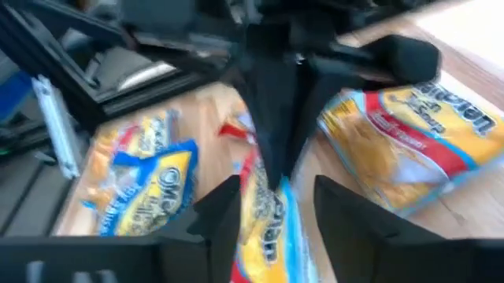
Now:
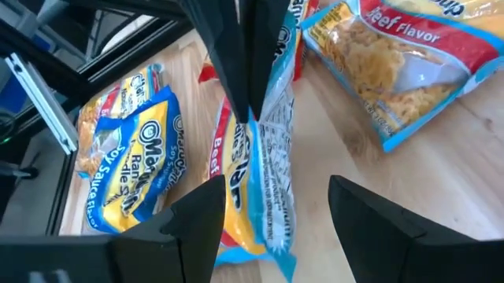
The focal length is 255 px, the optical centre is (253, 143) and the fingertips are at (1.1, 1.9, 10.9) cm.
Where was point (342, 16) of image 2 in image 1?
[351, 111]
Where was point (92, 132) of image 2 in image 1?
[107, 165]
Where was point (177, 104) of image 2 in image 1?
[197, 156]
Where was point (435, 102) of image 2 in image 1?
[420, 197]
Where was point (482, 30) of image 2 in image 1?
[458, 148]
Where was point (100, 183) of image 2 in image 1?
[113, 218]
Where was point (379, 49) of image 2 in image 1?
[379, 145]
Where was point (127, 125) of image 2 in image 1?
[147, 166]
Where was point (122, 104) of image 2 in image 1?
[140, 143]
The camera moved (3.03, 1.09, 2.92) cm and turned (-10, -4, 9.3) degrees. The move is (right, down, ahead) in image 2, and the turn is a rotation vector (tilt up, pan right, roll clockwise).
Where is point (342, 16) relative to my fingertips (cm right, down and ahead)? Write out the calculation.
Same point in image 1: (351, 111)
Lens distortion: small
Corrected for the turn = (351, 111) rotated by (10, 4, -9.3) degrees = (366, 44)
Disparity in y = 44 - 16 = 28 px
Pixels from centre = 44 - 143 = -99 px
Depth = (focal length · move down - pixels from centre · move ahead) / disparity = (255 · 1.09 - (-99) · 2.92) / 28 = (277.95 - (-289.08)) / 28 = 567.03 / 28 = 20.3 cm
Right of the camera = (x - centre x) · depth / focal length = (342 - 253) · 20.3 / 255 = 7.1 cm
Down from the camera = (y - centre y) · depth / focal length = (16 - 143) · 20.3 / 255 = -10.1 cm
From the fingertips = (right, down, depth) - fingertips = (7.1, -10.1, 20.3) - (1.1, 1.9, 10.9) = (6.0, -12.0, 9.4) cm
Would closing now pinch that exact spot? no
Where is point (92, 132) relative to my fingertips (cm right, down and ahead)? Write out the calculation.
Same point in image 1: (107, 165)
Lens distortion: small
Corrected for the turn = (107, 165) rotated by (10, 4, -9.3) degrees = (132, 142)
Disparity in x = 132 - 92 = 40 px
Pixels from centre = 132 - 253 = -121 px
Depth = (focal length · move right - pixels from centre · move ahead) / disparity = (255 · 3.03 - (-121) · 2.92) / 40 = (772.65 - (-353.32)) / 40 = 1125.97 / 40 = 28.1 cm
Right of the camera ≈ -18.0 cm
Down from the camera ≈ -1.2 cm
From the fingertips = (right, down, depth) - fingertips = (-18.0, -1.2, 28.1) - (1.1, 1.9, 10.9) = (-19.1, -3.1, 17.2) cm
Would closing now pinch that exact spot? no
